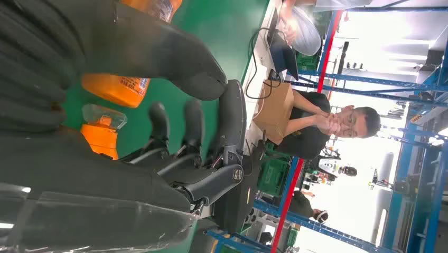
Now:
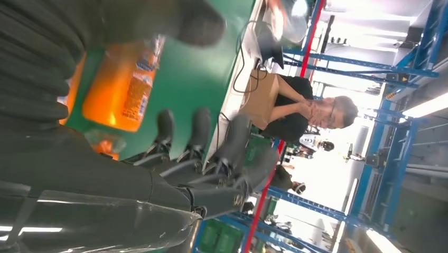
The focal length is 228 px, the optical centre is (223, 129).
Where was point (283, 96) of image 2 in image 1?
[299, 108]
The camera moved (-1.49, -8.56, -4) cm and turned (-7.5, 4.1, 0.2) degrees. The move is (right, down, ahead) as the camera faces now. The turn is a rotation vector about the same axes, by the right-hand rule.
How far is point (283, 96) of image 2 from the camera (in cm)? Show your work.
Same point in image 1: (299, 108)
Lens distortion: small
With the camera's turn undone = (299, 108) rotated by (7.5, -4.1, -0.2) degrees = (282, 78)
Shift in y = 78 − 96 = -18 px
Pixels from centre = 78 − 129 = -51 px
Depth = (focal length × move down − pixels from centre × move ahead) ÷ shift = (228 × (-8.56) − (-51) × (-4)) ÷ (-18) = (-1951.68 − 204) ÷ (-18) = -2155.68 ÷ (-18) = 119.8 cm
